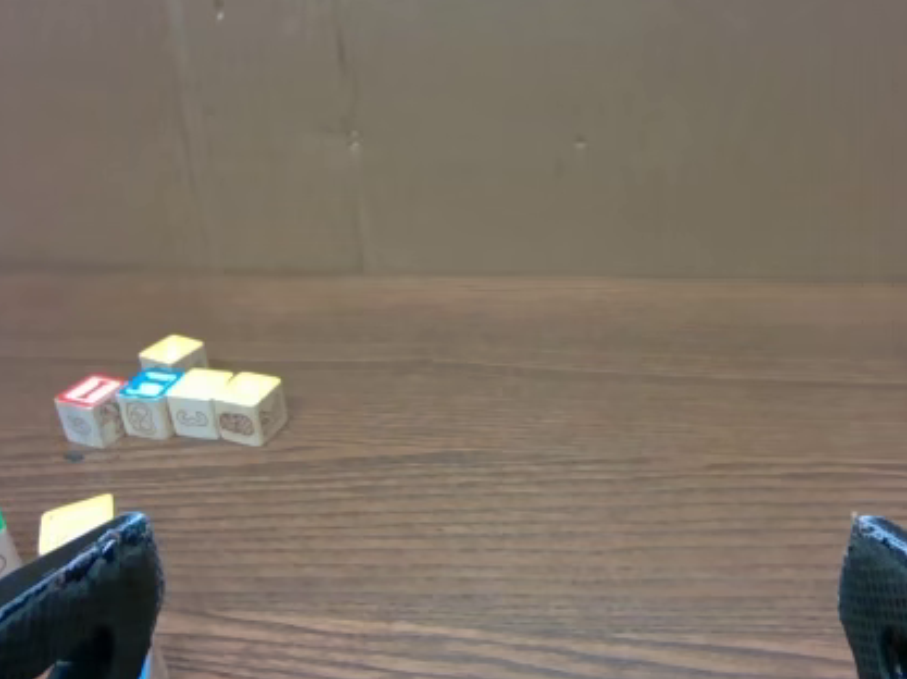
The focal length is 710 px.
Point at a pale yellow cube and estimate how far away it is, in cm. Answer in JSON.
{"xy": [177, 353], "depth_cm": 45.8}
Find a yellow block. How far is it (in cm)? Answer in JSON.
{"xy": [55, 525], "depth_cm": 31.9}
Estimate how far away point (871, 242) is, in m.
0.598
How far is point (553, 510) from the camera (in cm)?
36.7
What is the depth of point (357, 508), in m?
0.371
